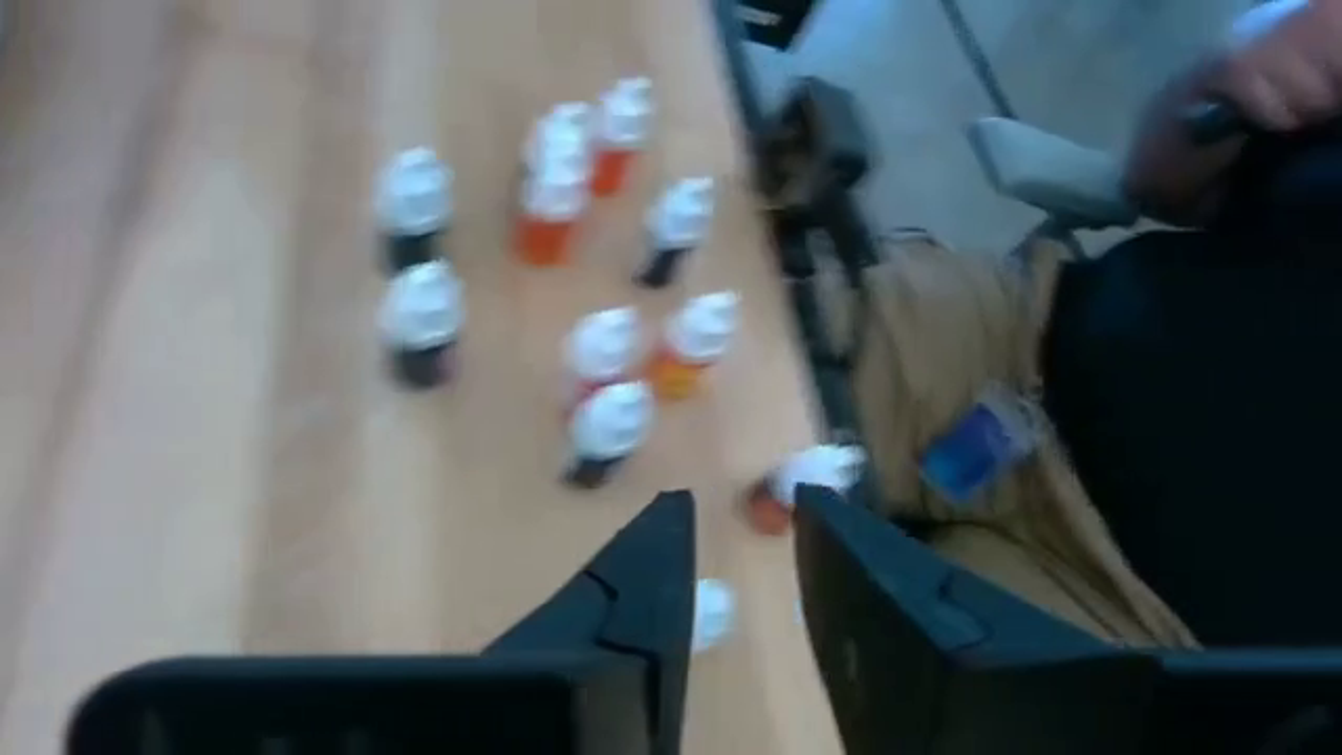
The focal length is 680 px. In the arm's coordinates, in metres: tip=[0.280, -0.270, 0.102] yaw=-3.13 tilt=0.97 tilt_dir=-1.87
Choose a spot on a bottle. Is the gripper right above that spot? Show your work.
Bottle: at (697, 338)
Spot straight below the gripper: (560, 633)
Gap right in the image ≈ 0.025 m
Gap up in the image ≈ 0.083 m
Image right, in the arm's axes = (cos(yaw), sin(yaw)) = (cos(-3.13), sin(-3.13)) = (-1.000, -0.012)
Image up, in the arm's axes = (-sin(yaw), cos(yaw)) = (0.012, -1.000)
Move = gap right × image right + gap up × image up = 0.025 × (-1.000, -0.012) + 0.083 × (0.012, -1.000) = (-0.024, -0.083) m
New position = tip + move = (0.280, -0.270) + (-0.024, -0.083) = (0.256, -0.353) m
Distance to move = √((-0.024)² + (-0.083)²) = 0.086 m
Lined up (within 0.02 m)? 0.086 ≥ 0.02, so no
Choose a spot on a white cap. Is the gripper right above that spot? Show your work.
White cap: at (416, 177)
Spot straight below the gripper: (560, 633)
Gap right in the image ≈ -0.066 m
Gap up in the image ≈ 0.111 m
Image right, in the arm's axes = (cos(yaw), sin(yaw)) = (cos(-3.13), sin(-3.13)) = (-1.000, -0.012)
Image up, in the arm's axes = (-sin(yaw), cos(yaw)) = (0.012, -1.000)
Move = gap right × image right + gap up × image up = -0.066 × (-1.000, -0.012) + 0.111 × (0.012, -1.000) = (0.067, -0.110) m
New position = tip + move = (0.280, -0.270) + (0.067, -0.110) = (0.347, -0.380) m
Distance to move = √(0.067² + (-0.110)²) = 0.129 m
Lined up (within 0.02 m)? 0.129 ≥ 0.02, so no
